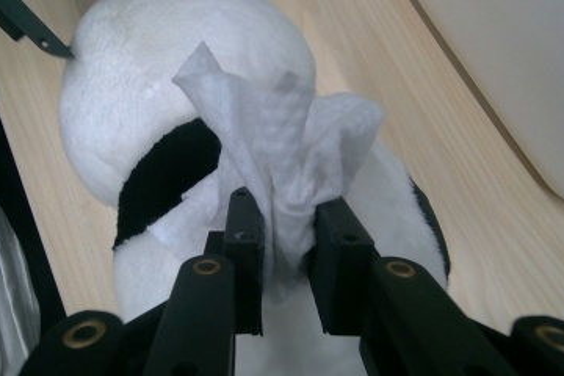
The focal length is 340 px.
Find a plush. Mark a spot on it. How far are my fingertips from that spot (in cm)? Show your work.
Where the fingertips would meet: pixel (275, 214), depth ~ 11.2 cm
Plush: pixel (165, 155), depth ~ 12.4 cm
Forward = object depth - fingertip depth = 12.4 - 11.2 = 1.2 cm
Right of the fingertips ~ -3.9 cm
Down from the fingertips ~ -2.0 cm
Straight-line distance = sqrt(forward**2 + right**2 + down**2) = sqrt(1.2**2 + (-3.9)**2 + (-2.0)**2) = 4.5 cm
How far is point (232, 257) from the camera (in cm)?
7.6
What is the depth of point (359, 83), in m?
0.26
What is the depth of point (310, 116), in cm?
10.7
